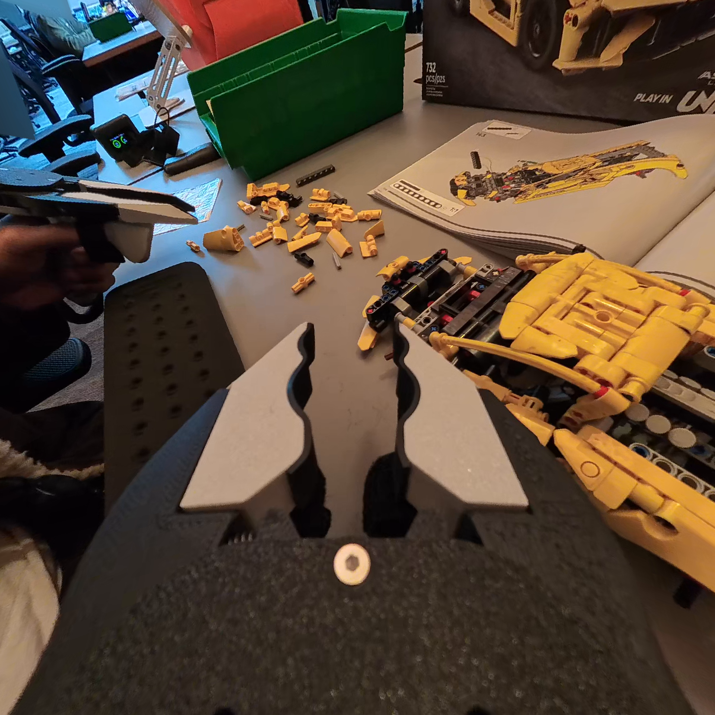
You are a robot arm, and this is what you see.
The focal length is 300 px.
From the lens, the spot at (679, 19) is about 25.8 cm away.
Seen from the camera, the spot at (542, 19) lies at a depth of 31.9 cm.
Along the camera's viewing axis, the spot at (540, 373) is 15.1 cm out.
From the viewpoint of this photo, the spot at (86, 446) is 29.6 cm away.
